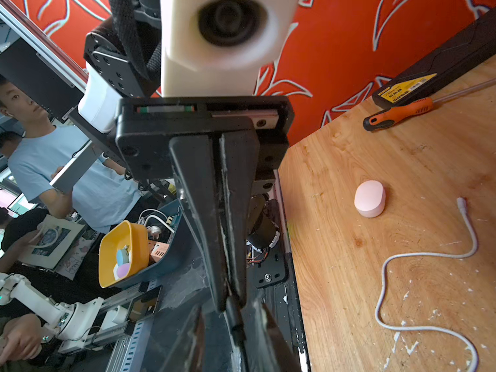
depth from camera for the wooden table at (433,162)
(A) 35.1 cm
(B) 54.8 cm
(A)
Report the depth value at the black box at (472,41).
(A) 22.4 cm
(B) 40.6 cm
(B)
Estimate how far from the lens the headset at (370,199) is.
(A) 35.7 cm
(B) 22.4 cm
(A)
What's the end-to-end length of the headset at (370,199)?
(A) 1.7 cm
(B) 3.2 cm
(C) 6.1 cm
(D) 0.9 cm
(C)
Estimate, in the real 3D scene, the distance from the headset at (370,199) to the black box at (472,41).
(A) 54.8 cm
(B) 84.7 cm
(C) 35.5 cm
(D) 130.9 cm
(C)
